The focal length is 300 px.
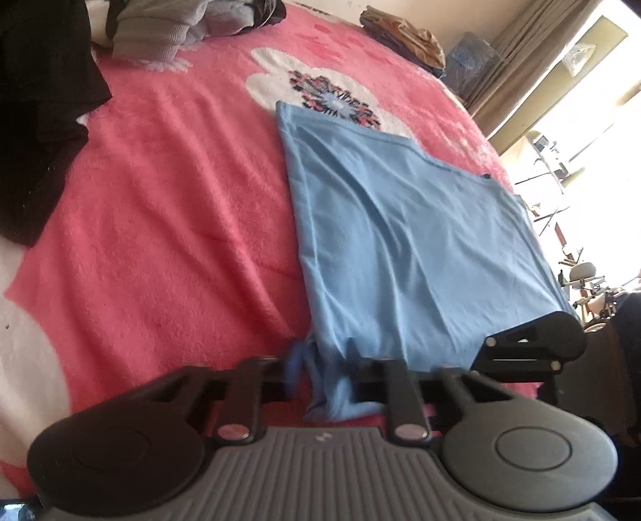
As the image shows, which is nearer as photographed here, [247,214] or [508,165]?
[247,214]

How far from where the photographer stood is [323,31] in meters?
0.519

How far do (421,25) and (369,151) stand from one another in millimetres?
1662

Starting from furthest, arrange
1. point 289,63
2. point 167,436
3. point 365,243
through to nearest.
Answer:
1. point 289,63
2. point 365,243
3. point 167,436

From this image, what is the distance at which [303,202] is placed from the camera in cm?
21.8

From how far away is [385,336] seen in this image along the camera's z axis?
197 mm

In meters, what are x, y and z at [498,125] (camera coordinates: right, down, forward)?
(1.053, -0.819, 1.430)

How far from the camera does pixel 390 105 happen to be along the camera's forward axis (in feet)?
1.374

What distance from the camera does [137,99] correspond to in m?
0.197

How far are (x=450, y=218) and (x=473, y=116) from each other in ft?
5.359

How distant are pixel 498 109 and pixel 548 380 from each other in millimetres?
1800

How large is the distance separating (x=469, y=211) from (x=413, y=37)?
620 mm

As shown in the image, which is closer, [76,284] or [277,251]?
[76,284]

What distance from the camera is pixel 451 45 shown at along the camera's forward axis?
1363mm

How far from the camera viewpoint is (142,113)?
0.193 m

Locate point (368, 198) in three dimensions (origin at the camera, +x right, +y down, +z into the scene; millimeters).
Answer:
(41, -53, 252)

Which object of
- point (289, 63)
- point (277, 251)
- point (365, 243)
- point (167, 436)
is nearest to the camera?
point (167, 436)

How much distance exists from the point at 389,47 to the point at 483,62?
107.2 cm

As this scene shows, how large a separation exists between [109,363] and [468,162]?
53.1 centimetres

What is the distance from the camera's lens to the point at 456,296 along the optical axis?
0.844ft

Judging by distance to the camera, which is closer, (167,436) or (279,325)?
(167,436)

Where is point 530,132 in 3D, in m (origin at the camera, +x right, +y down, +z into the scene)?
(1.391, -0.876, 1.508)

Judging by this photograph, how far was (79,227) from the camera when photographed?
135mm
